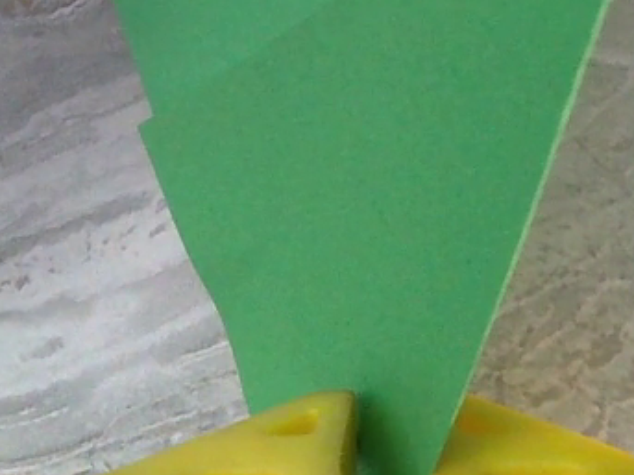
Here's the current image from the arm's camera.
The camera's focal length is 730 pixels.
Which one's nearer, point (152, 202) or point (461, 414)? Point (461, 414).
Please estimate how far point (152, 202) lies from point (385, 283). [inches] Approx. 1.9 inches.
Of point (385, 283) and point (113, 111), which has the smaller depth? Point (385, 283).
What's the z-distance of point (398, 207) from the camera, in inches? Approx. 3.6 inches.
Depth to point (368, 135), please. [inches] Approx. 3.7 inches.
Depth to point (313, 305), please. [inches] Approx. 3.9 inches.
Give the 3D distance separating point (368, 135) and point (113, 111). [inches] Approx. 2.0 inches.
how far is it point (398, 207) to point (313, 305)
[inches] Approx. 0.8 inches.
